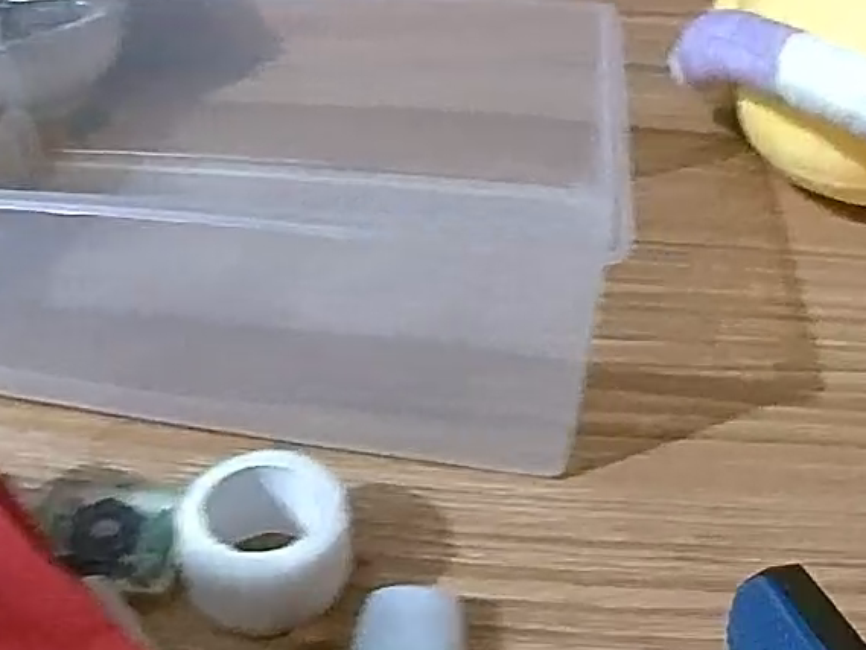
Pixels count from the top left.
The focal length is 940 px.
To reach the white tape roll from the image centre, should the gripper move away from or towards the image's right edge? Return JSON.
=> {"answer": "away from"}
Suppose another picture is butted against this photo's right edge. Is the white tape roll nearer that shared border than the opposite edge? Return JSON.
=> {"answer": "no"}
